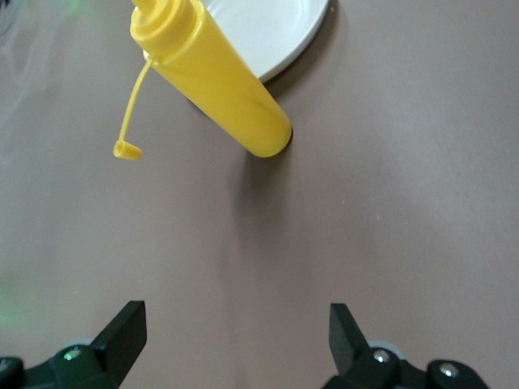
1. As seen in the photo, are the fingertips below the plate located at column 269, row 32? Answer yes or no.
Yes.
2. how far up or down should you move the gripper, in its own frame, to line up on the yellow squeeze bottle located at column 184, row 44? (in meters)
It's 0.141 meters up in the gripper's frame.
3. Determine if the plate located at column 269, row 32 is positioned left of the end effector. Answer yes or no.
no
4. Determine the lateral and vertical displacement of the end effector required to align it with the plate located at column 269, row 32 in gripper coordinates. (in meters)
You'd move 0.021 meters right and 0.215 meters up.
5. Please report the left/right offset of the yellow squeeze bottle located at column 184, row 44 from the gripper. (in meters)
I'd say 0.031 meters left.
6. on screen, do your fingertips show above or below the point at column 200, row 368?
The fingertips appear above the point at column 200, row 368 in the image.
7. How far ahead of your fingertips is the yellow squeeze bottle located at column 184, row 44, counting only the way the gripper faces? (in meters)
Roughly 0.024 meters ahead of the tips.
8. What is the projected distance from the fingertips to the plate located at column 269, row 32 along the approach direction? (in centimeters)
That'd be 19.8 centimeters.
